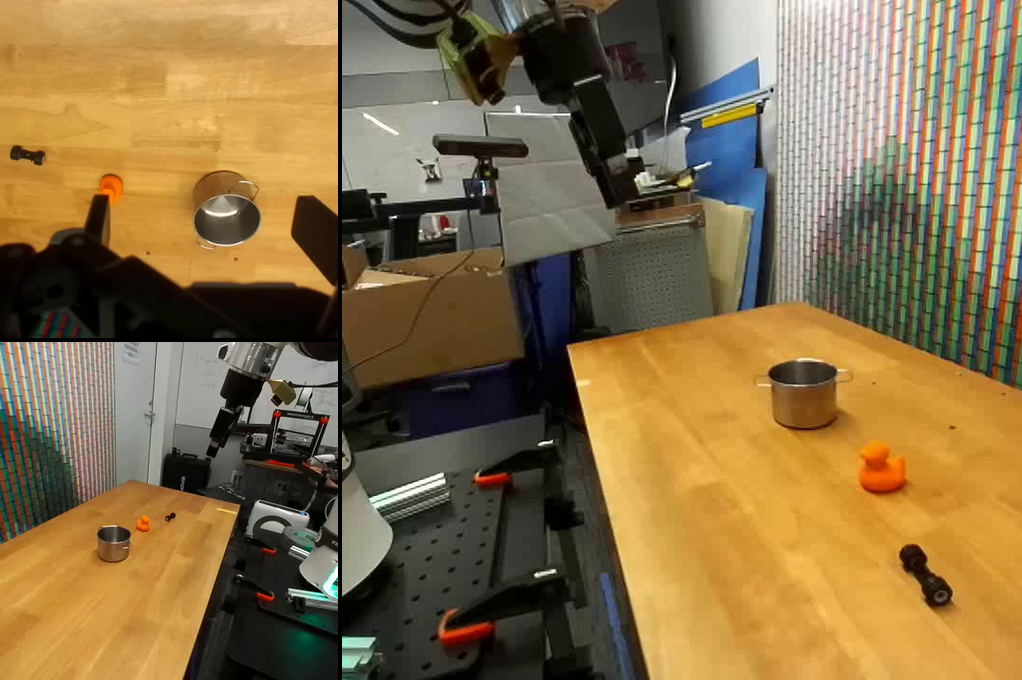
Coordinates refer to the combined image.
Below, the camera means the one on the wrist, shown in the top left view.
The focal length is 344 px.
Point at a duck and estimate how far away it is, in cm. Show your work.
Location: (111, 187)
Endpoints: (101, 177), (121, 196)
Apparent size = √((121 - 101)² + (196 - 177)²) = 28 px
Physical size ≈ 4.5 cm
Depth = focal length × physical size / apparent size = 344 × 4.5 / 28 = 55.3 cm
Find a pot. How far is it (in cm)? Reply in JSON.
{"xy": [227, 221], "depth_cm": 55.6}
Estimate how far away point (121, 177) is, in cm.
55.9
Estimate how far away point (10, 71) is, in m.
0.48
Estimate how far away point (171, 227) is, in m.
0.61
